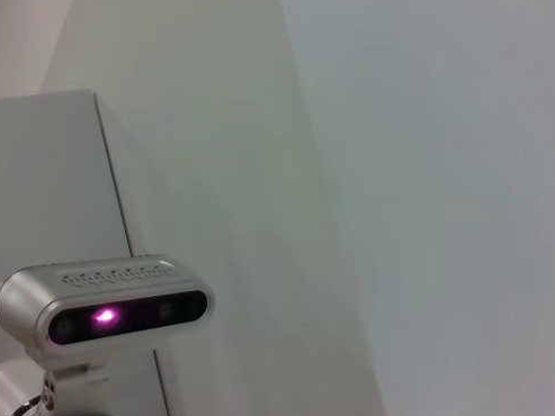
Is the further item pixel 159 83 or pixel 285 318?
pixel 159 83

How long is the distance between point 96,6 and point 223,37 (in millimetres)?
689

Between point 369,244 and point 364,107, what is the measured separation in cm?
15.6

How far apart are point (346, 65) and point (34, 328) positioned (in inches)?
21.32

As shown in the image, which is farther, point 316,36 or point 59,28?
point 59,28

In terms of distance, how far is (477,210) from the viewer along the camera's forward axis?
61.7cm

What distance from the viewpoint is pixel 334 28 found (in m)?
0.762

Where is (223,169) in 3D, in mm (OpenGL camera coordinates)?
(-93, 67, -1178)

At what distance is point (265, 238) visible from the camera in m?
1.085

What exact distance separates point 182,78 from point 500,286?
2.677 feet

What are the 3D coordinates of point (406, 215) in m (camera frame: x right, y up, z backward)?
(0.135, -0.008, -0.708)

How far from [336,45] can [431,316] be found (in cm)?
31.6

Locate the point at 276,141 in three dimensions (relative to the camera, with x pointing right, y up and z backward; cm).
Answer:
(-0.2, 9.9, -100.0)

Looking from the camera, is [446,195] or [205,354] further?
[205,354]

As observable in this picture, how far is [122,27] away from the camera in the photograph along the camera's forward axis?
4.971 ft

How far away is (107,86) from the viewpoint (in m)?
1.674

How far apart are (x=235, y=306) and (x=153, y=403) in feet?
2.057

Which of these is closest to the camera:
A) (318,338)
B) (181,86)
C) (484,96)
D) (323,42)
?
(484,96)

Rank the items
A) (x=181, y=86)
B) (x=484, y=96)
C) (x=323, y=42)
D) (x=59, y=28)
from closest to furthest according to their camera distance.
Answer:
(x=484, y=96) < (x=323, y=42) < (x=181, y=86) < (x=59, y=28)

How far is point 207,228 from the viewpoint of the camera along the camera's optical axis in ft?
4.208

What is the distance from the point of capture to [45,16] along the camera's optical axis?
2039 mm

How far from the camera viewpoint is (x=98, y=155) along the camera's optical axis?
1.764m

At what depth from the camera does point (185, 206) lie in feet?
4.463
